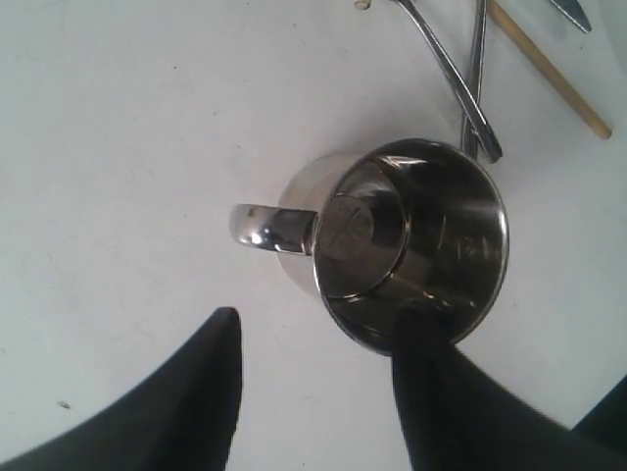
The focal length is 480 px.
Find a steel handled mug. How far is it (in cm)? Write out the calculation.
Location: (386, 233)
Edge pixels: (311, 163), (487, 312)
Apparent size = √((487 − 311)² + (312 − 163)²) = 231 px
Physical size ≈ 11.2 cm
Depth = focal length × physical size ÷ apparent size = 480 × 11.2 ÷ 231 = 23.3 cm
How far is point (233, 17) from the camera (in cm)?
24.3
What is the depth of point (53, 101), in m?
0.220
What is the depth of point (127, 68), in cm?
22.9
